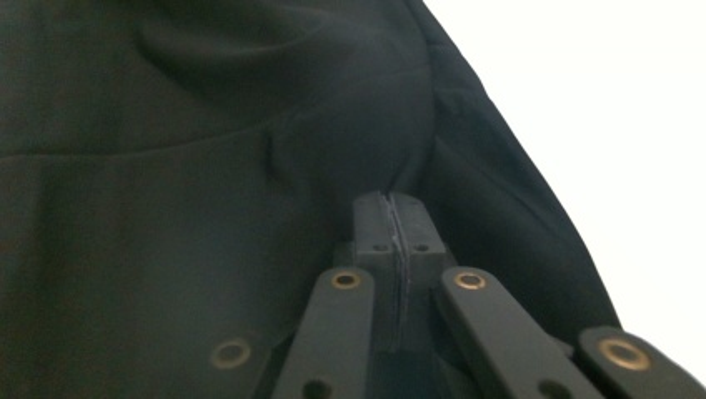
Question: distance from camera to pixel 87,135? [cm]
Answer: 16.9

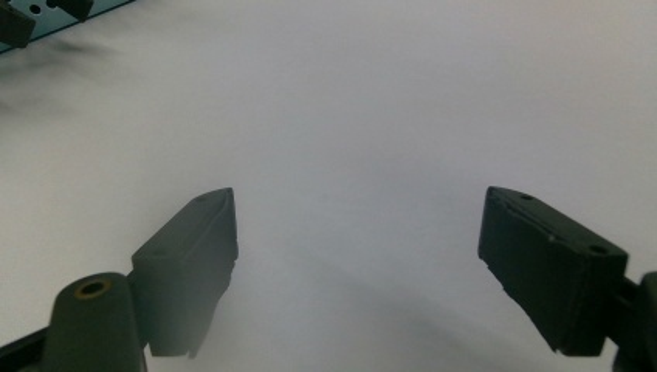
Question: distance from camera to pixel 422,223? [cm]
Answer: 15.7

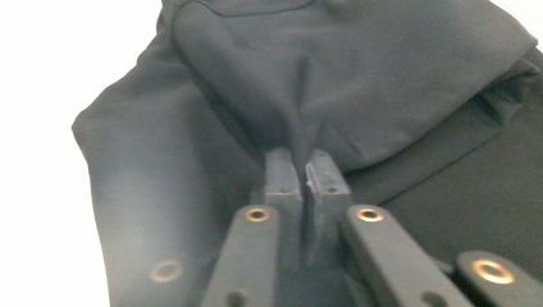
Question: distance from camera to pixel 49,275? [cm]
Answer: 10.6

